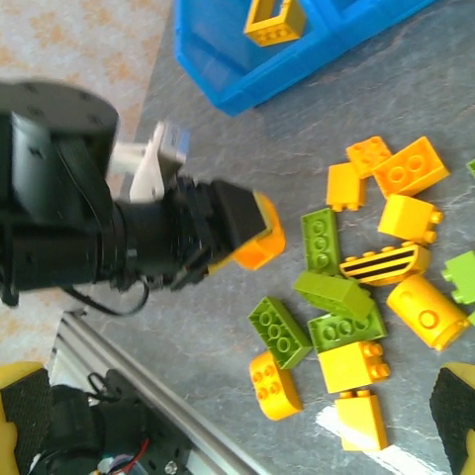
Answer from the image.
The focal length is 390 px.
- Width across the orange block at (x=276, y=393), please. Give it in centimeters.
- ~3.6 centimetres
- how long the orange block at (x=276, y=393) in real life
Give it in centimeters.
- ~6.0 centimetres
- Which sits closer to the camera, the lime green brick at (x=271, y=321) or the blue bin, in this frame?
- the lime green brick
